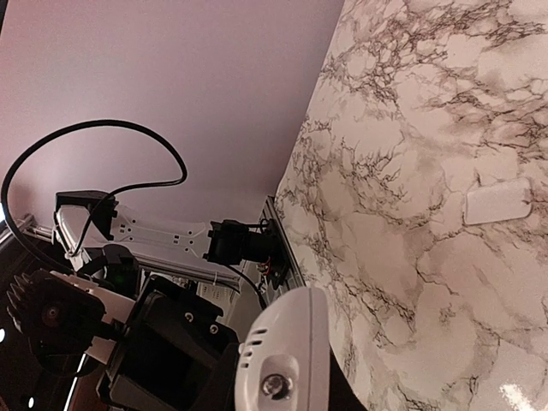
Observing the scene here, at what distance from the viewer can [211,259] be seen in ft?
1.847

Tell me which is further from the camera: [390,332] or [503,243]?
[390,332]

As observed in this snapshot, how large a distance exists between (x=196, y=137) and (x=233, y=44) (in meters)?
0.251

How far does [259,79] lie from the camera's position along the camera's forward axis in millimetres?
688

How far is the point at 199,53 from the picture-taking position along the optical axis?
0.643 m

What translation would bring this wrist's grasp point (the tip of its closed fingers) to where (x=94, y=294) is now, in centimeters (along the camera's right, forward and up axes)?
(-11.2, 6.5, -0.7)

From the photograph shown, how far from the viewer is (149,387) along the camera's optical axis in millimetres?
151

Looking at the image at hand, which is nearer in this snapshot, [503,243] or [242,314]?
[503,243]

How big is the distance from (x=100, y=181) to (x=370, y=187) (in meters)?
0.701

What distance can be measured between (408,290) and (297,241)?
0.300 m

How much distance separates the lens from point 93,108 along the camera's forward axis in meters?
0.646

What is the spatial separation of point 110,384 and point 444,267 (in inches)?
10.21

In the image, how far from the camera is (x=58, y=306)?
122mm

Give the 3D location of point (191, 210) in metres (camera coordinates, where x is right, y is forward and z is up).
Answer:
(-0.209, 0.796, -0.019)

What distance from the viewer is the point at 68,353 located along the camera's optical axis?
125mm

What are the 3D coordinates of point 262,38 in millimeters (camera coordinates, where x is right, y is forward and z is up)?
(-12, 651, 405)

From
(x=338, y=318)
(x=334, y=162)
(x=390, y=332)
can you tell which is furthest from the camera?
(x=334, y=162)

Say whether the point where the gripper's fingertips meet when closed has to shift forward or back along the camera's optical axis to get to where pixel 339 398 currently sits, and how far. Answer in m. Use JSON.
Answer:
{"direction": "back", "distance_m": 0.035}

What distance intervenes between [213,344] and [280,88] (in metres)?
0.652

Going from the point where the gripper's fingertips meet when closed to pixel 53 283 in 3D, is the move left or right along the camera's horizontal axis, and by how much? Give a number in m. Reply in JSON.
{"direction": "left", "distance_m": 0.112}

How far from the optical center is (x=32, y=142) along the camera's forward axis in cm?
64.2

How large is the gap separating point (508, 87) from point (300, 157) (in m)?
0.481

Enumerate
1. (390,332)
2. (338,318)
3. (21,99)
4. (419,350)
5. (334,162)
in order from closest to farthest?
(419,350) < (390,332) < (338,318) < (334,162) < (21,99)

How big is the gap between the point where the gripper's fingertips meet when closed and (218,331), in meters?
0.101

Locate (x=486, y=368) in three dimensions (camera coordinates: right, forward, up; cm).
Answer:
(14.6, 13.7, -11.0)

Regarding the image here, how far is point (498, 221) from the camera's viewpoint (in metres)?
0.165

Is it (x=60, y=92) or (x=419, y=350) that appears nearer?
(x=419, y=350)
